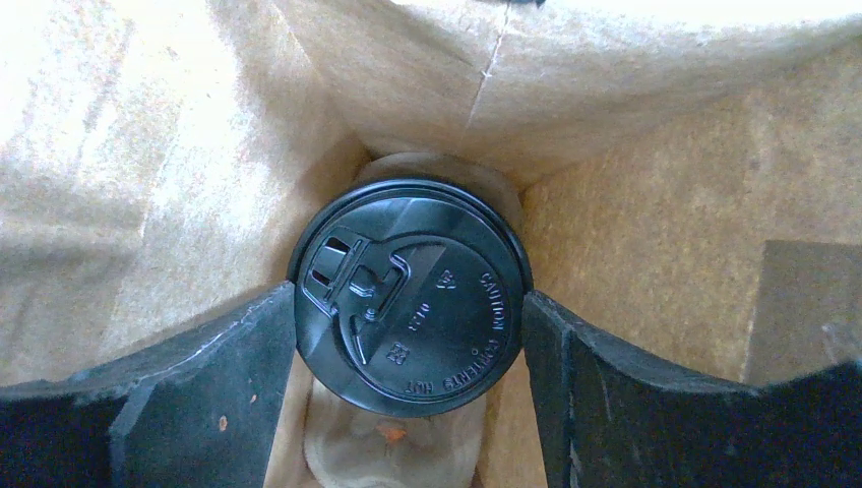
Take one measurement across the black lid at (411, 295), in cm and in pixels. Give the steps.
Real size ≈ 7.9 cm
Edge pixels: (398, 179), (426, 415)
Size in the image = sqrt((426 - 398)^2 + (415 - 179)^2) = 238 px
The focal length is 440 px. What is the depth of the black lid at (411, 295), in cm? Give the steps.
Distance = focal length * real size / size in the image = 440 * 7.9 / 238 = 14.6 cm
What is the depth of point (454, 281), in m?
0.14
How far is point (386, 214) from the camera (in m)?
0.14
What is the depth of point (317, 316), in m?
0.14
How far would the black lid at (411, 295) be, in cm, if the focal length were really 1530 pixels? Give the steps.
Distance = focal length * real size / size in the image = 1530 * 7.9 / 238 = 50.8 cm
